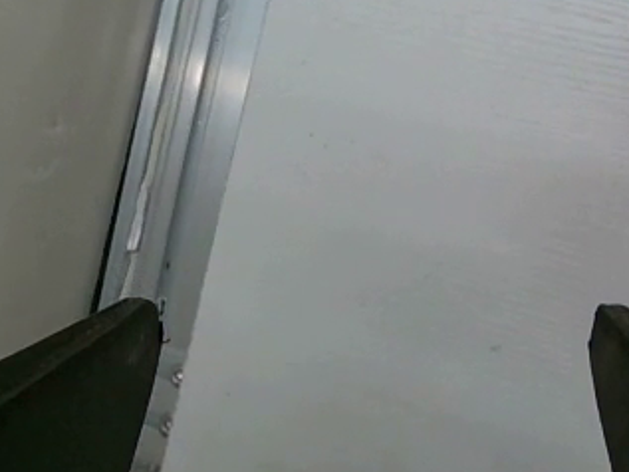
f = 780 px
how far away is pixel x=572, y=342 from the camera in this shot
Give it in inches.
roughly 14.1 inches
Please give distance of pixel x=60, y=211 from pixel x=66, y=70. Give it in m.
roughly 0.078 metres
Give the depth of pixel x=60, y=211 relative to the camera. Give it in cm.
roughly 44.1 centimetres
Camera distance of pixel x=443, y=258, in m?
roughly 0.375 metres
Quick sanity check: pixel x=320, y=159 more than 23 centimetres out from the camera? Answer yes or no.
yes
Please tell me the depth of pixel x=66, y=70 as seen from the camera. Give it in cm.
roughly 41.0 centimetres
